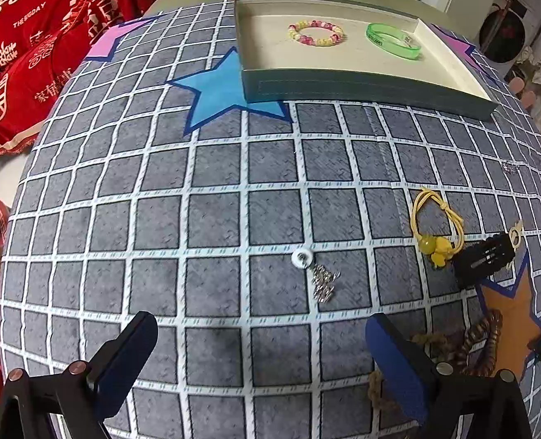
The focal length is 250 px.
The straight-line distance between pixel column 251, row 127 and the cream tray at column 374, row 87 is 11.3 centimetres.
The estimated depth of the cream tray at column 374, row 87 from the camera is 18.7 centimetres.
A string stretched from pixel column 59, row 255 to pixel column 187, row 34 would measure 30.4 centimetres.
Depth comparison of pixel column 102, row 239 and pixel column 187, row 34: the farther is pixel column 187, row 34.
Measured point to point, pixel column 102, row 239 and pixel column 326, row 29 are 33.9 centimetres apart.
The distance between the lens and pixel column 116, row 353 is 6.7 centimetres.
Measured in 3D, the distance from pixel column 175, row 73 to pixel column 116, row 353 is 25.8 centimetres.
